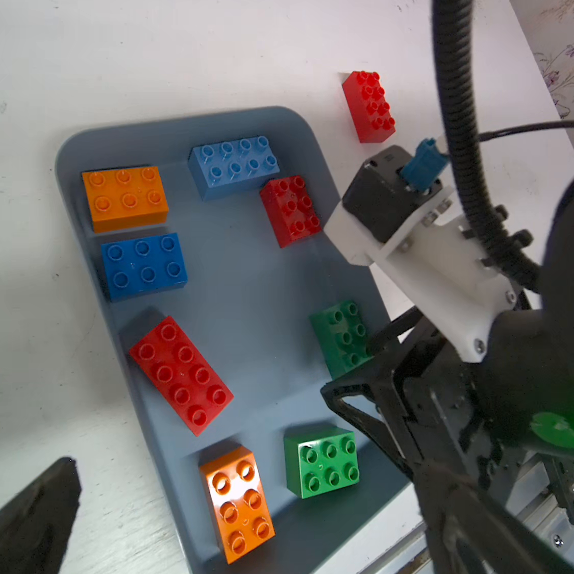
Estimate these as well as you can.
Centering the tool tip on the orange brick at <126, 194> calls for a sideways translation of 80 millimeters left.
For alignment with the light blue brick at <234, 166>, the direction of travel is left.
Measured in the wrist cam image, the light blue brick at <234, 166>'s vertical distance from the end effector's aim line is 42 millimeters up.
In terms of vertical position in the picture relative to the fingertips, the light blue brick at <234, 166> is further up.
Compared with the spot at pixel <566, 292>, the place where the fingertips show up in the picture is lower.
